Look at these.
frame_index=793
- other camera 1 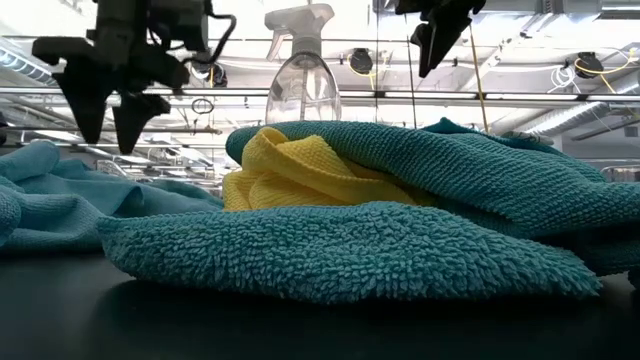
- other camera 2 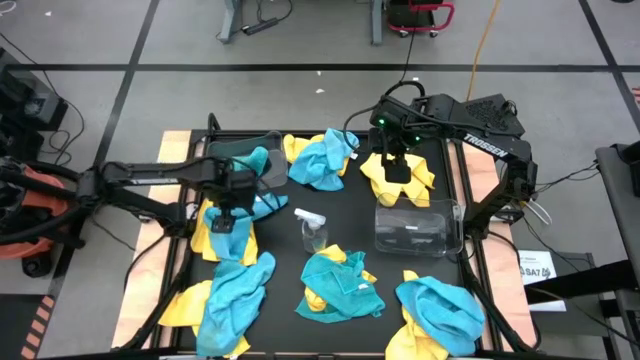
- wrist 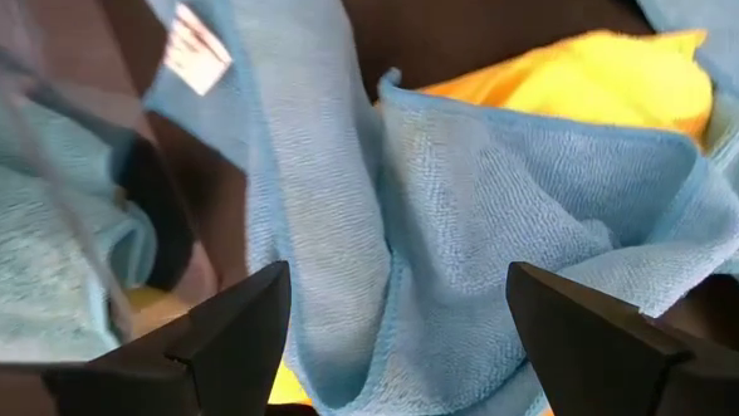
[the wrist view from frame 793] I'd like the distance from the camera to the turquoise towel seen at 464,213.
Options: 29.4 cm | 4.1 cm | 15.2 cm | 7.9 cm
15.2 cm
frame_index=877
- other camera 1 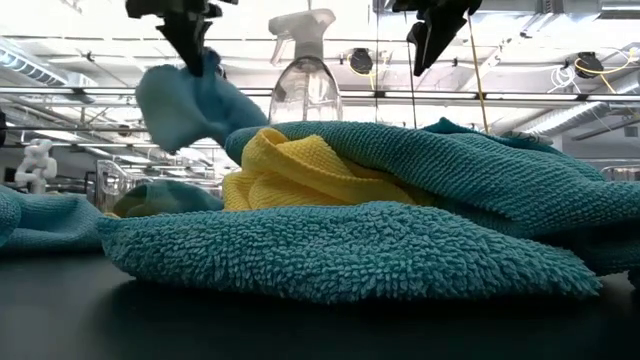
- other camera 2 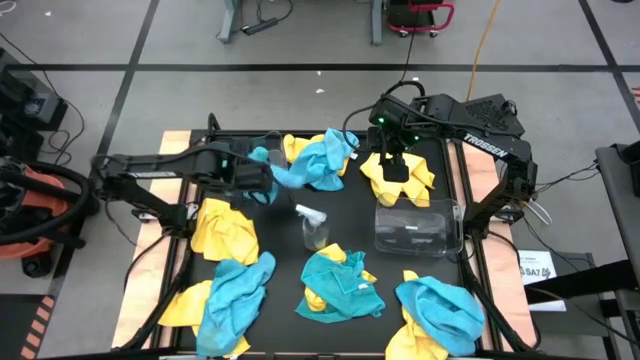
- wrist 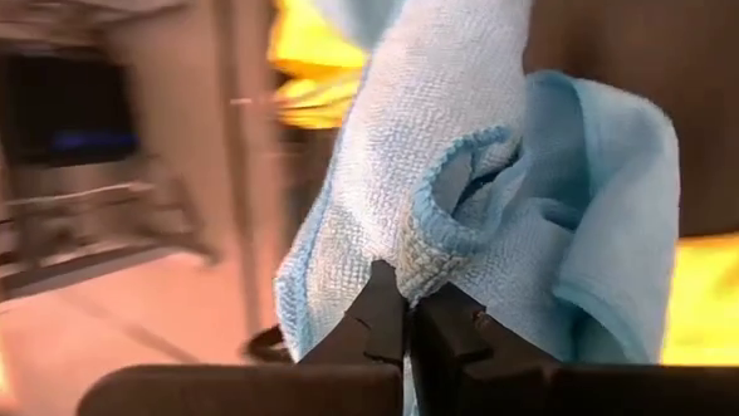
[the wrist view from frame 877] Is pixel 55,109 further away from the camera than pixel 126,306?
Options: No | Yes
No
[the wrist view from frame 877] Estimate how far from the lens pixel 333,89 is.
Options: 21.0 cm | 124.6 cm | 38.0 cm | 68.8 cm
38.0 cm
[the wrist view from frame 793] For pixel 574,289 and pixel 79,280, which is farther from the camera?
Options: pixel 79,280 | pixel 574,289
pixel 79,280
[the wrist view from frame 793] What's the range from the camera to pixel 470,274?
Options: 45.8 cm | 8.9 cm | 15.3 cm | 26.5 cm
15.3 cm
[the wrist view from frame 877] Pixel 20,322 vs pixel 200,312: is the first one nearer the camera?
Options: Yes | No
No
